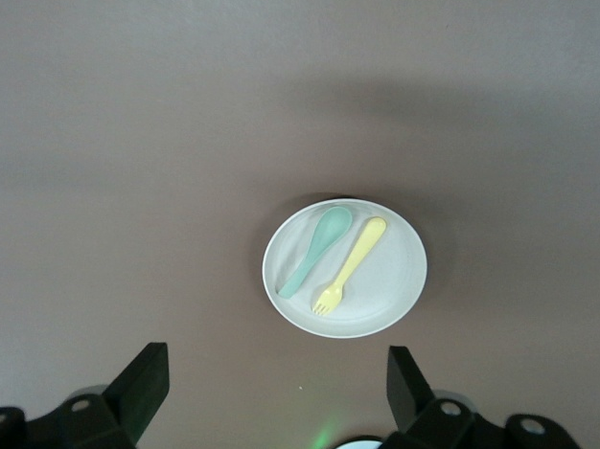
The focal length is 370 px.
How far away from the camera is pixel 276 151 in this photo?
0.418 m

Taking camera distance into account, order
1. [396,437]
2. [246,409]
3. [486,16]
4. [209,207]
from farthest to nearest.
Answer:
[246,409] → [209,207] → [486,16] → [396,437]

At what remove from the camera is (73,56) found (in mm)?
385

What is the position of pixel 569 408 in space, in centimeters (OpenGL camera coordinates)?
(41.3, -28.2, -56.0)

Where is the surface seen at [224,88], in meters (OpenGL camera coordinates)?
(-0.079, 0.144, -0.392)

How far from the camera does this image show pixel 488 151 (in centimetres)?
40.6

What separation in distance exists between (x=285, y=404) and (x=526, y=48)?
0.569 meters

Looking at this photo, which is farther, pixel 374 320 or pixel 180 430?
pixel 180 430

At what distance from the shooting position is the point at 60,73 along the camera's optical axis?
0.392 meters

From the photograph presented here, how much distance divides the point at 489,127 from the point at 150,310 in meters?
0.487

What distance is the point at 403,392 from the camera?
0.407 feet

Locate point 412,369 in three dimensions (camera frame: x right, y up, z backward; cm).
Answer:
(3.9, -5.1, -12.9)

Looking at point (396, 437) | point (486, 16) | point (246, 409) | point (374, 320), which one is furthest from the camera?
point (246, 409)

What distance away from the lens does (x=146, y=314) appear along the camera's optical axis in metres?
0.522

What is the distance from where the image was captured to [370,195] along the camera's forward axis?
43.5 centimetres

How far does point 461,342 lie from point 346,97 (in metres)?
0.372

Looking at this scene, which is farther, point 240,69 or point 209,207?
point 209,207

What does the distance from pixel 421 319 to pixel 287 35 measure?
15.33 inches

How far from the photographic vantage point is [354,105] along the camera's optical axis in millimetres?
393

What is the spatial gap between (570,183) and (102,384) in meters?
0.712

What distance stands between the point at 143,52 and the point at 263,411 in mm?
535

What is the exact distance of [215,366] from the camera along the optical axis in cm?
55.8

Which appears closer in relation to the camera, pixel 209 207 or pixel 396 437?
pixel 396 437
